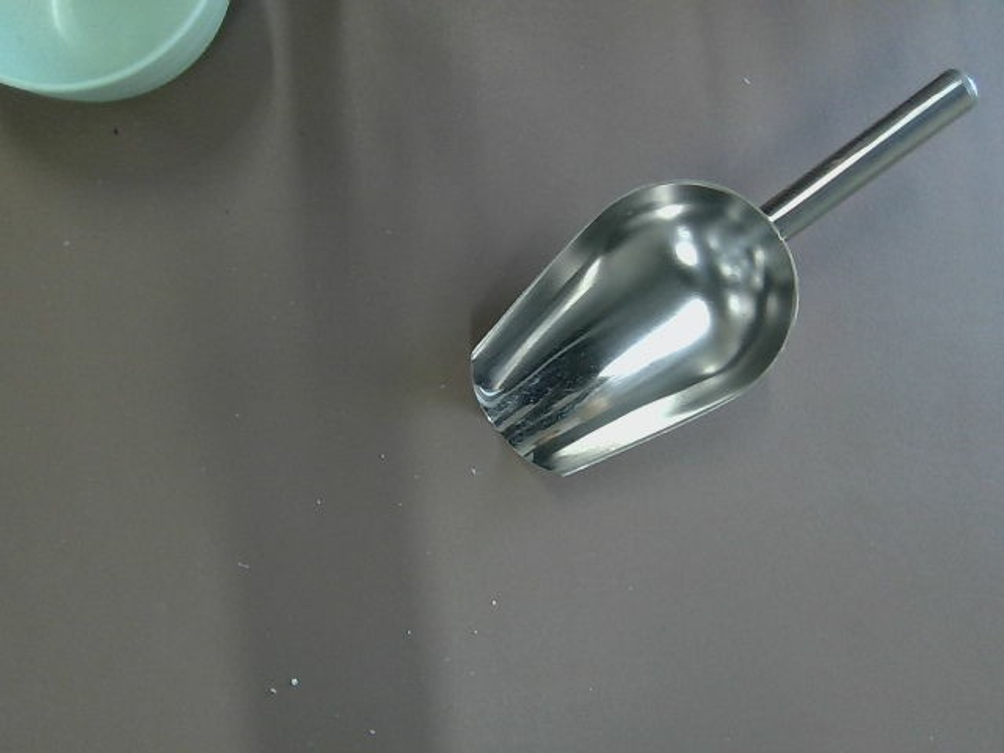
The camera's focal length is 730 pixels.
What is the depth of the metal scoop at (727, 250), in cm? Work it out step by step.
Actual size ≈ 7.8 cm
Endpoints: (661, 184), (794, 317)
Size in pixels = √((794 − 661)² + (317 − 184)²) = 188 px
Depth = focal length × actual size / size in pixels = 730 × 7.8 / 188 = 30.3 cm
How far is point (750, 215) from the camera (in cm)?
29.8
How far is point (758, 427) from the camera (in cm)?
34.2
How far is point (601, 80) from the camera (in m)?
0.342
